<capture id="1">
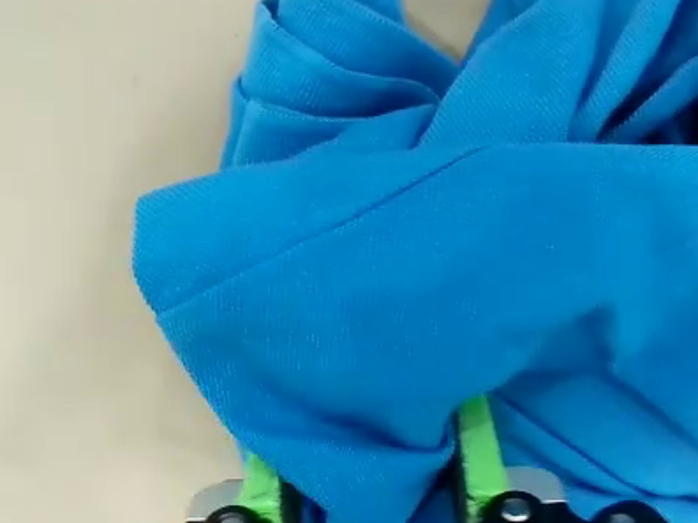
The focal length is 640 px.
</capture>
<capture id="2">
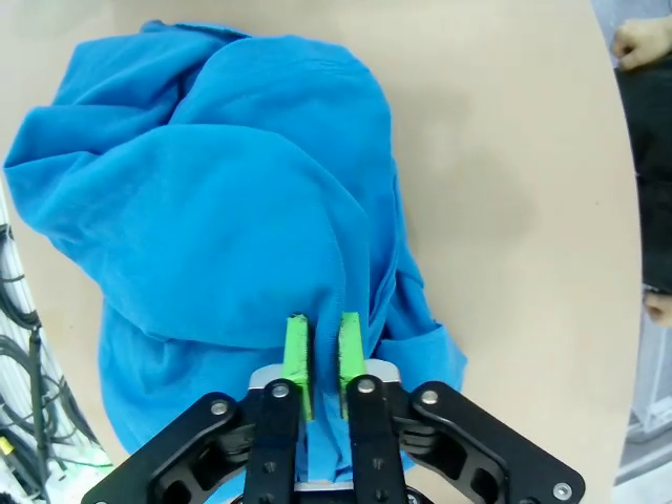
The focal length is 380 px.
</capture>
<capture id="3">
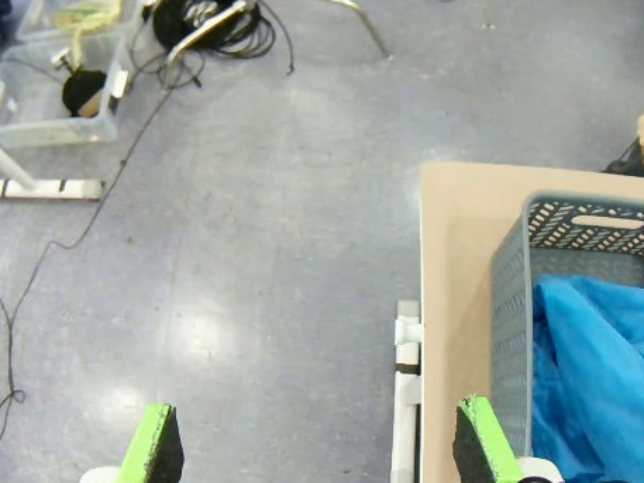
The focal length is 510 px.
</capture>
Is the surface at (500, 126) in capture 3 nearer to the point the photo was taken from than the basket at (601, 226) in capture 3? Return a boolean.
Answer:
False
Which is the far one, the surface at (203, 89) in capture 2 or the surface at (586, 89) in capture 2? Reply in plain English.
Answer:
Seen from the camera, of the surface at (203, 89) in capture 2 and the surface at (586, 89) in capture 2 the further one is the surface at (586, 89) in capture 2.
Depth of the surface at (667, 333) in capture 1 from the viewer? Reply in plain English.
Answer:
In camera coordinates, the surface at (667, 333) in capture 1 has a depth of 0.110 metres.
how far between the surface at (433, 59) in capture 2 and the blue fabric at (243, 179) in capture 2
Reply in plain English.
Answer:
The Euclidean distance from the surface at (433, 59) in capture 2 to the blue fabric at (243, 179) in capture 2 measures 0.186 metres.
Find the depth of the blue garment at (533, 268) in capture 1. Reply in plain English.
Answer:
The depth at the blue garment at (533, 268) in capture 1 is 0.110 metres.
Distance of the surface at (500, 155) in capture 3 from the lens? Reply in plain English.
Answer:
The surface at (500, 155) in capture 3 has a depth from the camera of 1.520 metres.
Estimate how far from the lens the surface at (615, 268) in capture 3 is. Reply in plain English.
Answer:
The picture puts the surface at (615, 268) in capture 3 at a depth of 0.512 metres.
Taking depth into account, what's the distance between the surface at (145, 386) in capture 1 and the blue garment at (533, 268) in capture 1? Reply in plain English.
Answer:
The real-world distance between the surface at (145, 386) in capture 1 and the blue garment at (533, 268) in capture 1 is approximately 0.166 metres.
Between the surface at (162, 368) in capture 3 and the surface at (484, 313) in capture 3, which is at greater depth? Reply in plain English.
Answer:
When the surface at (162, 368) in capture 3 and the surface at (484, 313) in capture 3 are compared by camera distance, the farther is the surface at (162, 368) in capture 3.
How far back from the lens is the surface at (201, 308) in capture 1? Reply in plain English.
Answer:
The distance between the lens and the surface at (201, 308) in capture 1 is 0.109 metres.
